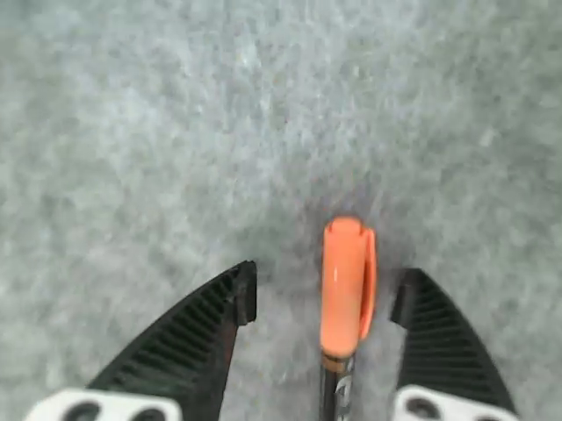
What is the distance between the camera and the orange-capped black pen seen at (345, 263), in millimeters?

125 mm

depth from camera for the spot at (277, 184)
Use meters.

0.129 m

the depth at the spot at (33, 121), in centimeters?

12.3 cm

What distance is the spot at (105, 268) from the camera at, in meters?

0.140 m

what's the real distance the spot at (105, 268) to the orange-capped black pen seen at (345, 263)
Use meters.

0.083 m

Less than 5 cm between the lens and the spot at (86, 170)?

no

